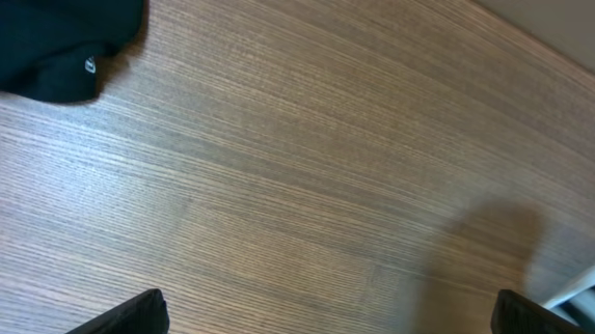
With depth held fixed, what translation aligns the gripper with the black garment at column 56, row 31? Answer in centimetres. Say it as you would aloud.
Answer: left: eighteen centimetres, up: seven centimetres
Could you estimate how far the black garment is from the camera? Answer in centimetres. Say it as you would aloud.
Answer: twenty-two centimetres
